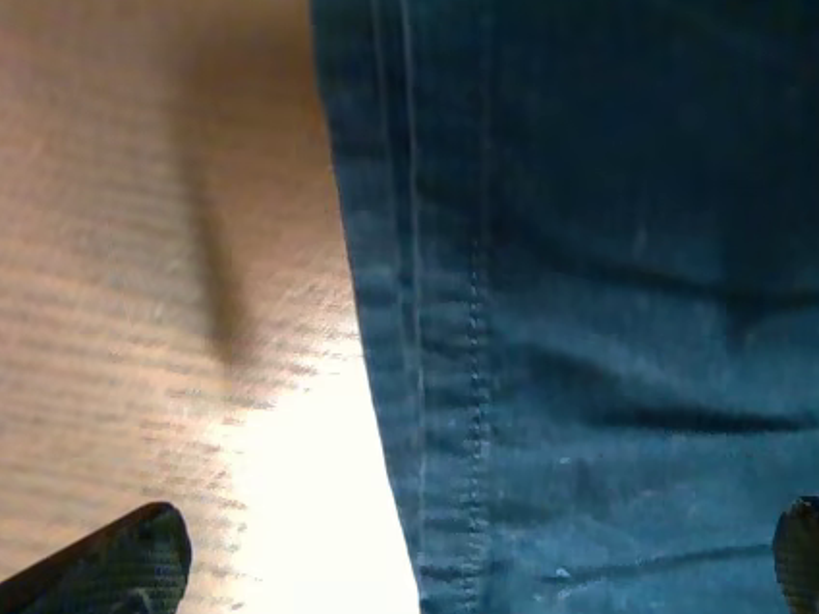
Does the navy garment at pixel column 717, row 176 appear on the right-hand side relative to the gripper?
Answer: Yes
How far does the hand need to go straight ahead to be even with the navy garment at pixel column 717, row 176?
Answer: Around 0.047 meters
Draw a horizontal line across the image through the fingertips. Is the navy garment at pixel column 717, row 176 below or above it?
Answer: Above
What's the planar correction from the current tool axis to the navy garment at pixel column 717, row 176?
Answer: 0.045 meters right; 0.043 meters up
